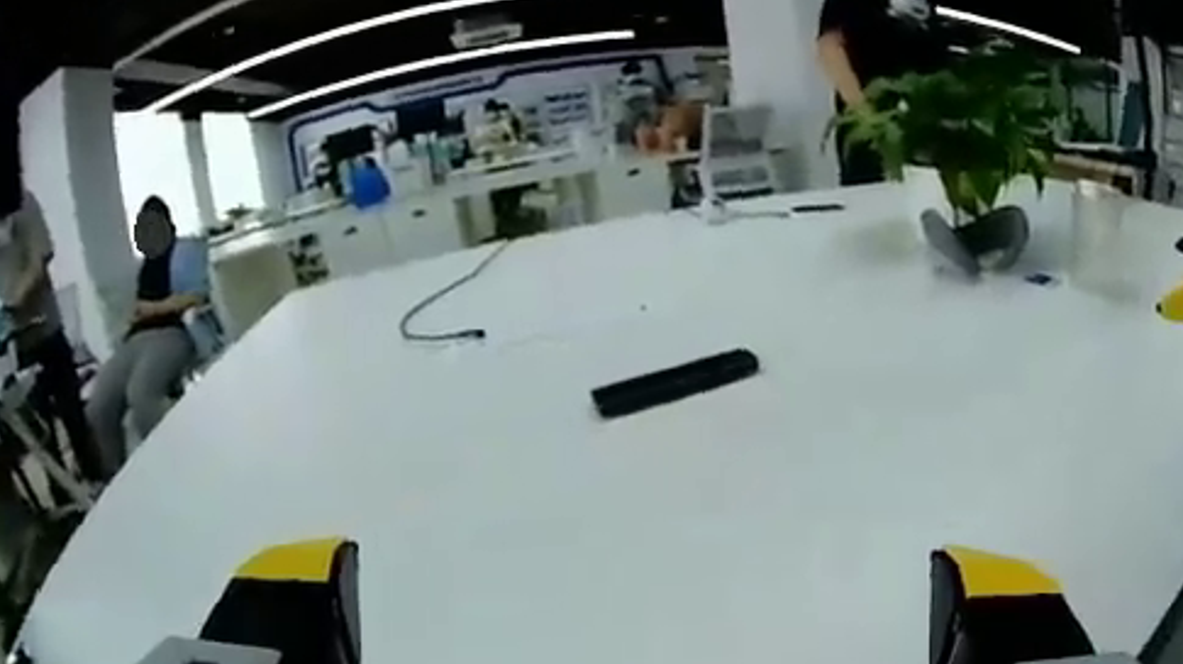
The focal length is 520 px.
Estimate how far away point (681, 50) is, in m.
4.804
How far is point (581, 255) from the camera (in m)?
0.930
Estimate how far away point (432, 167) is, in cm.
323.6
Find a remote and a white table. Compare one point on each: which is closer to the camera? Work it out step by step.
Remote: at (674, 384), depth: about 43.2 cm
White table: at (576, 643), depth: about 21.3 cm
Comparison: 21.3 < 43.2
Closer: white table
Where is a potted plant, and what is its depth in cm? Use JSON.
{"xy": [969, 155], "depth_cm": 61.3}
